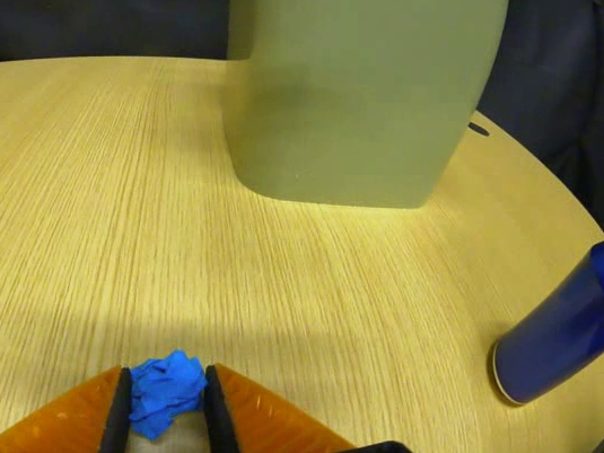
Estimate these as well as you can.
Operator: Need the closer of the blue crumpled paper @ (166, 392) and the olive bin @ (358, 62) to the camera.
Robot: the blue crumpled paper
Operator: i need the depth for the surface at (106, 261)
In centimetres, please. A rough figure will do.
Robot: 18 centimetres
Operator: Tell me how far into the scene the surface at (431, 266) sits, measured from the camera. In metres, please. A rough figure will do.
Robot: 0.27 metres
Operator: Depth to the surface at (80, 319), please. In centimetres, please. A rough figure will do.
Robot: 15 centimetres
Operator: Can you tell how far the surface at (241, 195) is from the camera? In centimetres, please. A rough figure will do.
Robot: 26 centimetres
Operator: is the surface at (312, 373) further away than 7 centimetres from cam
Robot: yep
